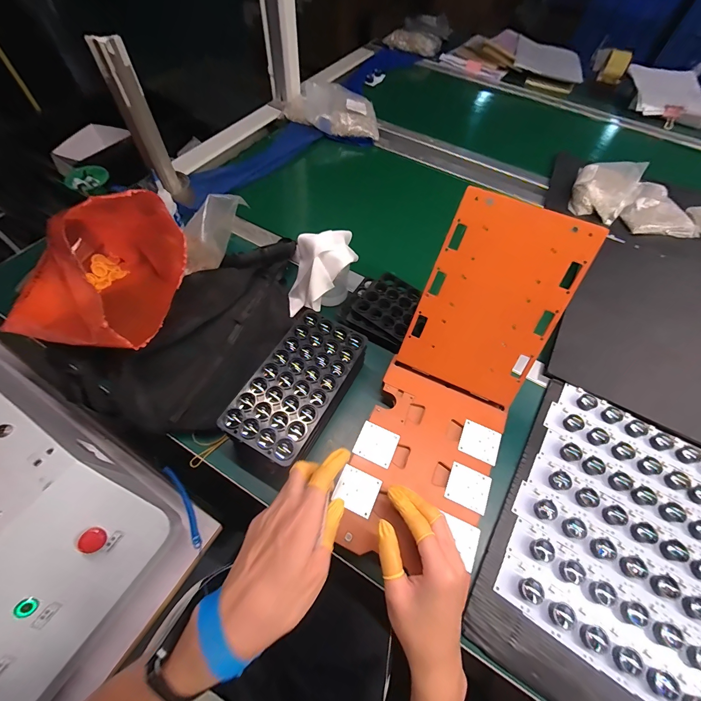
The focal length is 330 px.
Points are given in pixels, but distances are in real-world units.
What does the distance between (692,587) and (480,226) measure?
0.476m

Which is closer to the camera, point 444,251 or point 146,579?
point 444,251

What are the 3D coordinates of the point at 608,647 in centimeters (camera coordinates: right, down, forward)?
(26.2, 30.1, 33.0)

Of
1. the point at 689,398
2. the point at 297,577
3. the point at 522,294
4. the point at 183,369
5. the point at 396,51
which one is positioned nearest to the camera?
the point at 297,577

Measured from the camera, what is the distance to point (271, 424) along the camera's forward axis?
0.377m

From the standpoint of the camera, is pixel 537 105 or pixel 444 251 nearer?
pixel 444 251

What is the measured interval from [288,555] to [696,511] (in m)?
0.509

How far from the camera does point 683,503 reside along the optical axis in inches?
16.23

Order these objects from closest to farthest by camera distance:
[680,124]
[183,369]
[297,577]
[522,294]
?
[297,577] < [522,294] < [183,369] < [680,124]

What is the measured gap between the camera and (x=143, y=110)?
0.528 metres

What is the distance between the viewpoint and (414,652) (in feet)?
0.921

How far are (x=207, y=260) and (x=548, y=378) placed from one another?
1.891 ft

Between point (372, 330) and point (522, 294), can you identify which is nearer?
point (522, 294)

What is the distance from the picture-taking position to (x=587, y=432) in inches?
17.72

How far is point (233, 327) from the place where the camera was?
1.633 feet

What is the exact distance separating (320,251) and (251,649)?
422mm

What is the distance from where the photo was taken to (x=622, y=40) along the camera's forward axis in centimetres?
166.7

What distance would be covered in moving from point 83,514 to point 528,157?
1433 millimetres

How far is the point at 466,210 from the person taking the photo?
387 mm

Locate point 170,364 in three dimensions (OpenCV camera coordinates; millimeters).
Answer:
(-255, 20, 462)

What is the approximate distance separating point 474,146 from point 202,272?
1.061 meters

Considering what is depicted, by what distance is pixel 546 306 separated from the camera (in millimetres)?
385

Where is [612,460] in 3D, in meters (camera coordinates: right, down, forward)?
(0.350, 0.147, 0.435)
